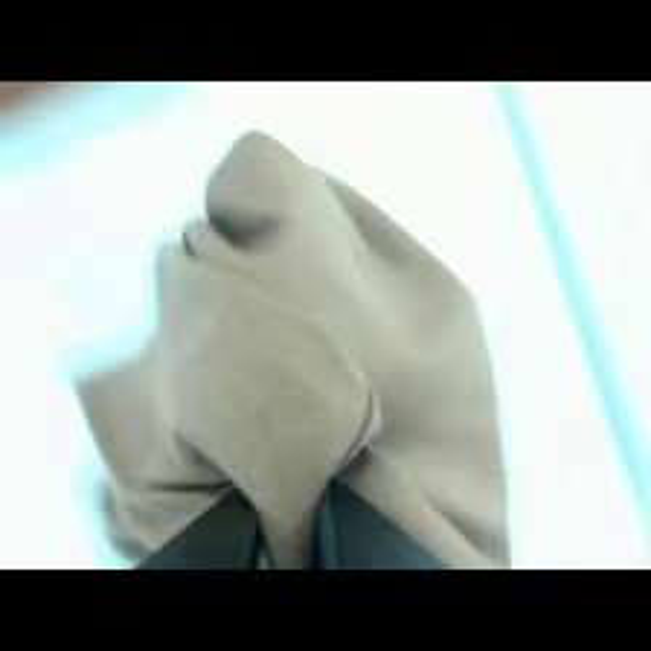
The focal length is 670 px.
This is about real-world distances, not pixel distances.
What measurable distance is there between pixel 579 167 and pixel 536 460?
173mm

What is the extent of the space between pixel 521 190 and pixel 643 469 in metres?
0.170

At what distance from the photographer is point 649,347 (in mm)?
367

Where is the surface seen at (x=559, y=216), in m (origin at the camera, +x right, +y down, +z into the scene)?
(0.160, -0.084, 0.385)

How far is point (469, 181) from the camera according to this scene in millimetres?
396

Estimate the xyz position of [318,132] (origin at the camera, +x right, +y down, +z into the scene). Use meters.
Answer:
(0.022, -0.142, 0.413)

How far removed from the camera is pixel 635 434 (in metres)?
0.359

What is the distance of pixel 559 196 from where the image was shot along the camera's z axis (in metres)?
0.387

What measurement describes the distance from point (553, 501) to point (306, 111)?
0.272m

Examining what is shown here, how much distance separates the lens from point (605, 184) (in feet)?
1.264

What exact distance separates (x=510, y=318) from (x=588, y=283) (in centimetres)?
4.8

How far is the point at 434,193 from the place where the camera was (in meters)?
0.397

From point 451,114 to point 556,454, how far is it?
0.691 feet

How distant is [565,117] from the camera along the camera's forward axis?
39.5cm

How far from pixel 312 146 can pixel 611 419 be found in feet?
0.770

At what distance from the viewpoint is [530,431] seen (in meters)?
0.365

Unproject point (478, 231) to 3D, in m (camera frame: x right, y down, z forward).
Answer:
(0.114, -0.076, 0.390)

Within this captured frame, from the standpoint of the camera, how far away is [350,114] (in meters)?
0.413
